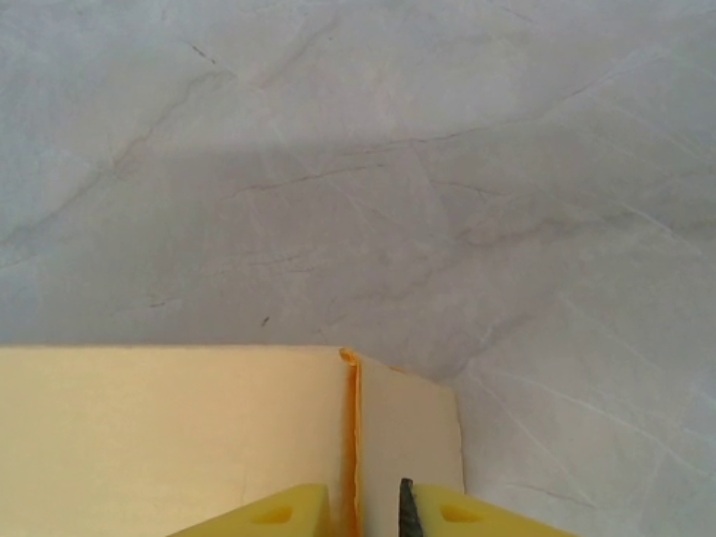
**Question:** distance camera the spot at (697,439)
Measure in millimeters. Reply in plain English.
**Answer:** It's 156 mm away.

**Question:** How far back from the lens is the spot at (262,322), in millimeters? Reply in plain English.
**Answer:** That's 223 mm.

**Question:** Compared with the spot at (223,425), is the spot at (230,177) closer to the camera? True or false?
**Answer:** false

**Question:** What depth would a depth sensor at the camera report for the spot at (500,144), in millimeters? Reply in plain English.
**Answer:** Looks like 196 mm.

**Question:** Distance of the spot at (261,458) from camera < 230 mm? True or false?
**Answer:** true

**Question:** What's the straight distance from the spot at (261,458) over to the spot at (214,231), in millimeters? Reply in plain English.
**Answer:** Best guess: 158 mm.

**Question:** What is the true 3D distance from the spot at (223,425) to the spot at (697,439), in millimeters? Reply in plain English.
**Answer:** Around 132 mm, point to point.

